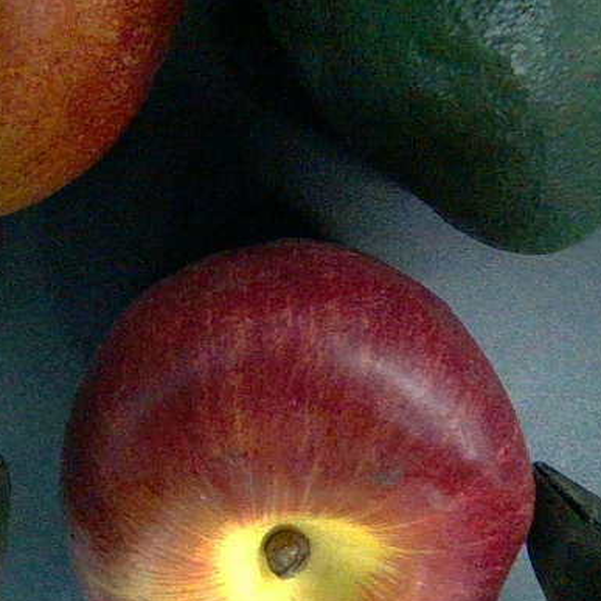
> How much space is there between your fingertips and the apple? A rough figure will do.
2 cm.
